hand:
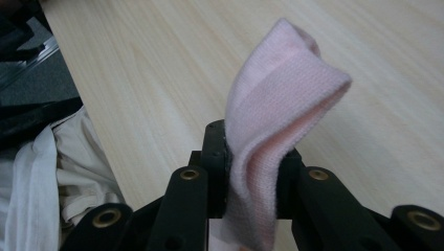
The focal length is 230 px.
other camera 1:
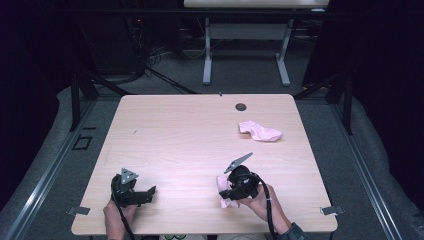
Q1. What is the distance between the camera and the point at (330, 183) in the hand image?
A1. 6.8cm.

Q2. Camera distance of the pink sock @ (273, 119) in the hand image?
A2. 6.7cm.

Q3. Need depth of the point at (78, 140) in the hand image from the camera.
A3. 25.1cm.

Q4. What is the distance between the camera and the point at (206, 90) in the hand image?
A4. 18.0cm.

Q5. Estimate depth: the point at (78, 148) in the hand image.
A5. 25.0cm.

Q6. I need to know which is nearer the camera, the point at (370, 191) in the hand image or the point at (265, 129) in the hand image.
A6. The point at (265, 129) in the hand image.

